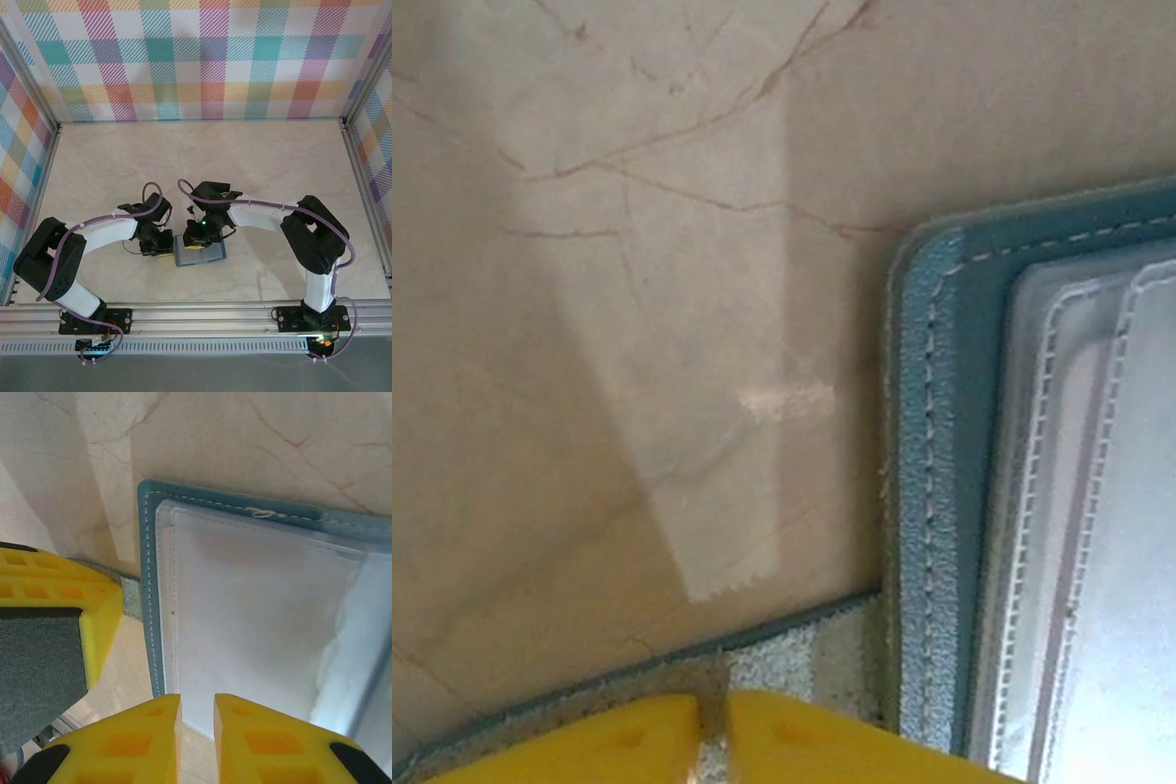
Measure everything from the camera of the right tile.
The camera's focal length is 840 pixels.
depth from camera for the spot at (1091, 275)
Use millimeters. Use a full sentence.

The spot at (1091, 275) appears at a camera distance of 78mm.

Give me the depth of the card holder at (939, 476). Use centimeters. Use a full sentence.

The depth of the card holder at (939, 476) is 8.2cm.

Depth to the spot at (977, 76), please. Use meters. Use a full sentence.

The estimated depth of the spot at (977, 76) from the camera is 0.073m.

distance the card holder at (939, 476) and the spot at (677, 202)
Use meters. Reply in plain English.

Straight-line distance, the card holder at (939, 476) to the spot at (677, 202): 0.036m.

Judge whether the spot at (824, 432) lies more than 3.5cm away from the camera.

Yes

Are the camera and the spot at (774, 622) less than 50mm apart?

No

